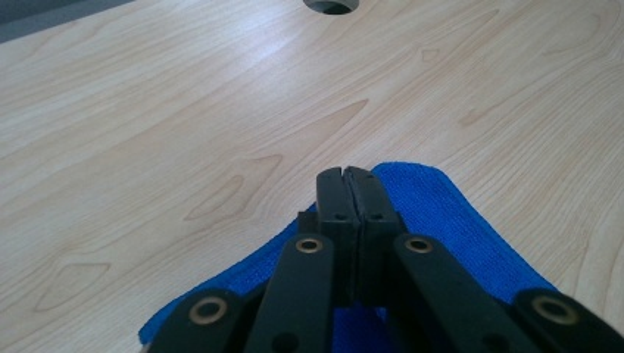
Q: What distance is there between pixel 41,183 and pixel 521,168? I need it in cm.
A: 26.8 centimeters.
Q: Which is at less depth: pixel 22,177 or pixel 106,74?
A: Pixel 22,177.
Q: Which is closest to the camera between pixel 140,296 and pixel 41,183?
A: Pixel 140,296.
